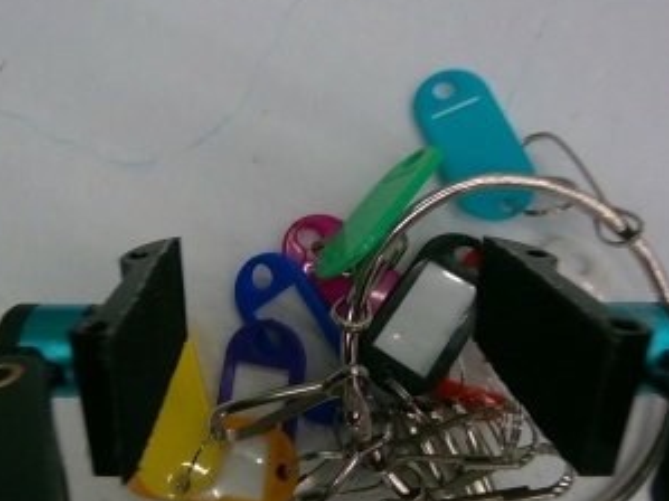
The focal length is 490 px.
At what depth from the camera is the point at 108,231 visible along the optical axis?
135 mm

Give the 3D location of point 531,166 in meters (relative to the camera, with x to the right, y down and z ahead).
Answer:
(0.053, -0.023, 0.140)

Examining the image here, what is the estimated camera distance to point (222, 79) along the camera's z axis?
148 mm

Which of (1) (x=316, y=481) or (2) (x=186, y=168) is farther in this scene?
(2) (x=186, y=168)

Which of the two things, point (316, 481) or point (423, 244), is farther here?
point (423, 244)

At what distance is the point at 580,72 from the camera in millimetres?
156

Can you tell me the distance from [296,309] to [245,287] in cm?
1.5

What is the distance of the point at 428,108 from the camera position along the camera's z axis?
0.481ft

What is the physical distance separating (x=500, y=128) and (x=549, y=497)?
0.320 ft

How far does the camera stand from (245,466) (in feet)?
0.380

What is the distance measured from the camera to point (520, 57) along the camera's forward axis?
156 mm

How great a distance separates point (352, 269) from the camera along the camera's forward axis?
123 mm

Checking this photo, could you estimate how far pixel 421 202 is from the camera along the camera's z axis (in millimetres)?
130

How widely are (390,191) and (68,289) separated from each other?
0.308 feet

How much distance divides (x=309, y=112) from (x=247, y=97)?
0.065 feet

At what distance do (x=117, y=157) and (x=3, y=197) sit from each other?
0.036 meters

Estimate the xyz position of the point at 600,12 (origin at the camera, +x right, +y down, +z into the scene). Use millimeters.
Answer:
(82, -74, 161)

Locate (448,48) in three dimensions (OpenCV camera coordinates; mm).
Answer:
(35, -63, 155)

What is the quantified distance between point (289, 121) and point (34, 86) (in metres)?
0.082

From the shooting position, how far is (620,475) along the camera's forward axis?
0.131m
